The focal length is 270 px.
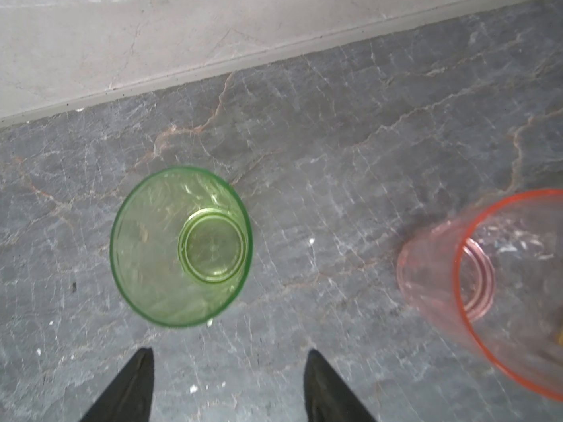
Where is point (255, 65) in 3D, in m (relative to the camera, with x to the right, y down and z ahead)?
(-0.028, -0.131, 0.256)

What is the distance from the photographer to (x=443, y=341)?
226mm

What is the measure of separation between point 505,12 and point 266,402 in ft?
1.175

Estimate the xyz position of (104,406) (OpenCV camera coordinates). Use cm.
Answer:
(-4.4, 4.6, 6.0)

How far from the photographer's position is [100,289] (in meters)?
0.221

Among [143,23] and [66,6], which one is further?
[143,23]

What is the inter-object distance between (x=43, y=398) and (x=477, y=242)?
15.18 inches

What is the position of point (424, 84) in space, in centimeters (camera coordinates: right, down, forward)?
(11.6, -10.0, 25.4)

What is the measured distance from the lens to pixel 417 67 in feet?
0.841

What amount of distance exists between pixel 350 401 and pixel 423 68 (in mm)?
262

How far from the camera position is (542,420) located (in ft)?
0.725

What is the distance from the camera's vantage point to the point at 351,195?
23.9cm

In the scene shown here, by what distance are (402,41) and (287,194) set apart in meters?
0.161

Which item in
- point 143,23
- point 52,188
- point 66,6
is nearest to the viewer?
point 66,6

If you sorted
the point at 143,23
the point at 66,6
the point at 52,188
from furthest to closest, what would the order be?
the point at 52,188, the point at 143,23, the point at 66,6

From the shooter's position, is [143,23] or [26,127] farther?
[26,127]

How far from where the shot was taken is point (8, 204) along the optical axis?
0.228m

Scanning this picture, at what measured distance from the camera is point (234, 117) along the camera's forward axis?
246 mm

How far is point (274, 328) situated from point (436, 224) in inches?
5.85

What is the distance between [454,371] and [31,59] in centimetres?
42.5

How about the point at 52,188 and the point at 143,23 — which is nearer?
the point at 143,23

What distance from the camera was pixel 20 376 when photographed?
207mm

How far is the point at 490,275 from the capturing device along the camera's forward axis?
23.3cm
